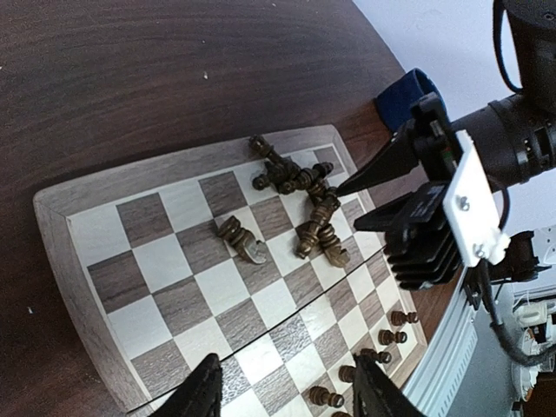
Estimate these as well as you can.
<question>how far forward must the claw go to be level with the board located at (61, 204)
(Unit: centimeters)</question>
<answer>6.8 centimeters.</answer>
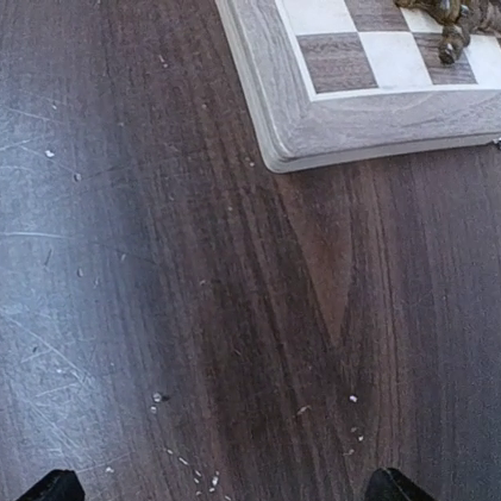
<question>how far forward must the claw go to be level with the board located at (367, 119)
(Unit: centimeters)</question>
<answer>10.5 centimeters.</answer>
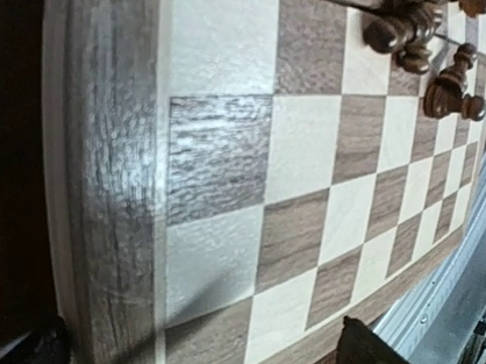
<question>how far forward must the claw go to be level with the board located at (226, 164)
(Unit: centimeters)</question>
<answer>2.4 centimeters.</answer>
